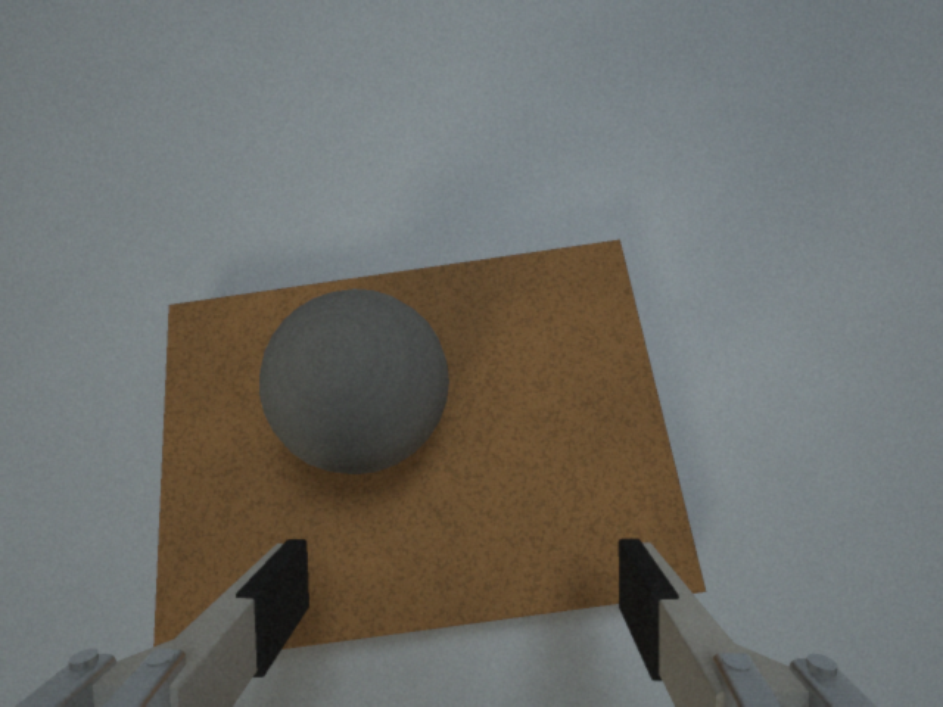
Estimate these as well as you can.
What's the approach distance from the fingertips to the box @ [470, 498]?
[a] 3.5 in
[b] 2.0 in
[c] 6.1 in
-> b
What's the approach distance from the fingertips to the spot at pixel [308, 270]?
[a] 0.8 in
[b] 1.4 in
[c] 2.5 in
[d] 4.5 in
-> d
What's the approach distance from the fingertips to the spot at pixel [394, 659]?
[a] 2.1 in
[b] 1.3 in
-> a
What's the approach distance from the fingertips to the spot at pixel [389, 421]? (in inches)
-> 0.3 in
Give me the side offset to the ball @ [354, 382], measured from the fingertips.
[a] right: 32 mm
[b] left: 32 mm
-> b
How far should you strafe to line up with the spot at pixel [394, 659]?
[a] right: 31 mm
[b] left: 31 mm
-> b
